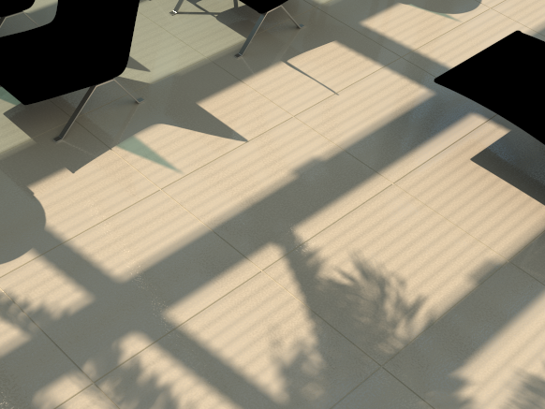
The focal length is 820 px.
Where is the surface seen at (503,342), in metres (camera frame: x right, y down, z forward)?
(1.17, 0.71, 4.22)

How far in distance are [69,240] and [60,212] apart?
0.22 metres

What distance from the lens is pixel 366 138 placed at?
17.5 ft

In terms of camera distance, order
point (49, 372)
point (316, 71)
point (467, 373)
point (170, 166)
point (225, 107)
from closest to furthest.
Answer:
point (49, 372), point (467, 373), point (170, 166), point (225, 107), point (316, 71)

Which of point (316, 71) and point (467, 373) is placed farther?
point (316, 71)

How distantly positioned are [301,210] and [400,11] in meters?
2.46

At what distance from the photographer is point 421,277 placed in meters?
4.48

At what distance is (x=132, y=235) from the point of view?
4416mm

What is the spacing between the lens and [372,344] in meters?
4.08

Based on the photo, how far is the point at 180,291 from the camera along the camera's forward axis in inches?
164

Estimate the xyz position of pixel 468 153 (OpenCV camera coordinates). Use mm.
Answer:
(1227, -311, 5357)

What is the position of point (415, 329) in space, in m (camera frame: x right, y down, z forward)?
(0.73, 0.64, 4.20)

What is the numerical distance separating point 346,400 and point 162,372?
88 centimetres

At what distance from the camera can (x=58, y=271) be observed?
4146mm

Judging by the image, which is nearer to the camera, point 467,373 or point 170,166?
point 467,373

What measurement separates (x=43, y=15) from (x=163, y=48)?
0.92 meters

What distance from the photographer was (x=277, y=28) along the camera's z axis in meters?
6.16

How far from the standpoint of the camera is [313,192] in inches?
192

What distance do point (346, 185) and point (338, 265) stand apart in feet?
2.20

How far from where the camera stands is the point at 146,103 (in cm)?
530

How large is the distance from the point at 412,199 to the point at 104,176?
1.81 m

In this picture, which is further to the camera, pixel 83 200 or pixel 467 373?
pixel 83 200

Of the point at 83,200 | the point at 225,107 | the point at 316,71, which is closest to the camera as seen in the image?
the point at 83,200
